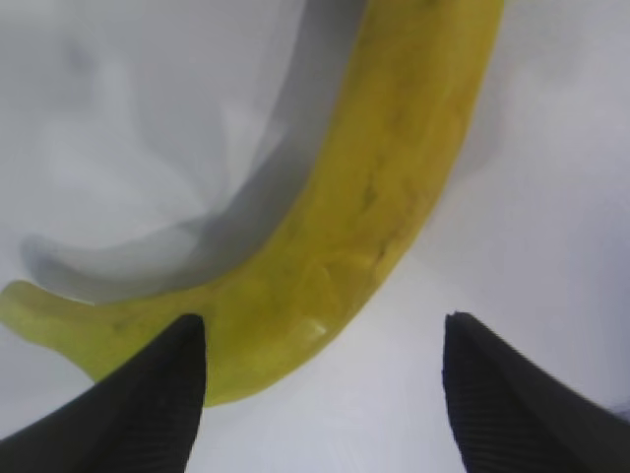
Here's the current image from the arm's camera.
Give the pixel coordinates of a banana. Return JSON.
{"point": [364, 201]}
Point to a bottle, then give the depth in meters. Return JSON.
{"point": null, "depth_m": null}
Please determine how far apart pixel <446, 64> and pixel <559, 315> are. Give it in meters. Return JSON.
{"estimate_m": 0.098}
